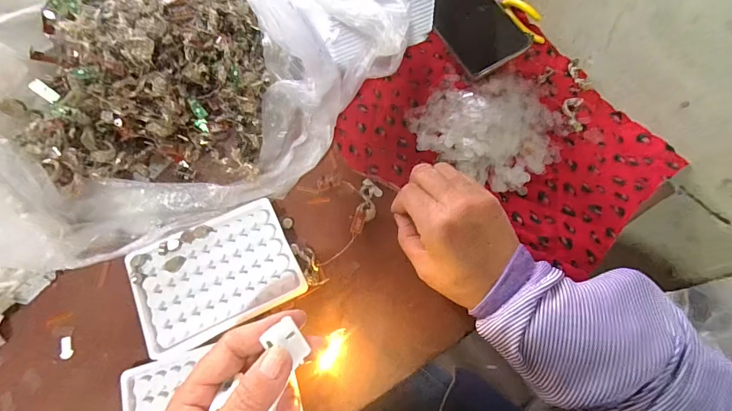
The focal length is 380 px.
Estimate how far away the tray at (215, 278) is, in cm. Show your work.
Opposite edges: (137, 311), (288, 243)
Real span ≈ 14.5 cm
Span in pixels = √((288 - 137)² + (311 - 243)²) = 166 px
Depth = focal length × real span / span in pixels = 380 × 14.5 / 166 = 33.2 cm
